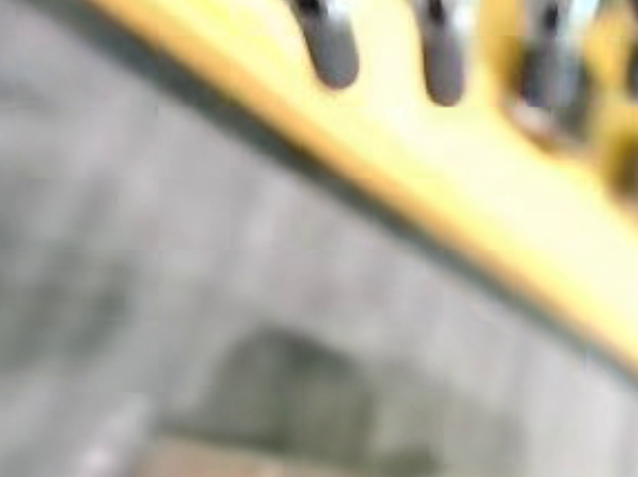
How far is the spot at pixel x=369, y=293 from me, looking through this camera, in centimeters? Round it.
70 cm.
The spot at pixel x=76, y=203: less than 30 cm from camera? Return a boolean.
False
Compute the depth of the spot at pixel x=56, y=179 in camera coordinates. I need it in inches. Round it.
21 in.
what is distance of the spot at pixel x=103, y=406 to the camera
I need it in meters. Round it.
0.54 m.
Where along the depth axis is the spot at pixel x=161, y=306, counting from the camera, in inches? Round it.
23 in.
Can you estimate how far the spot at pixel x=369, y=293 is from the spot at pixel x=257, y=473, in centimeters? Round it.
27 cm.
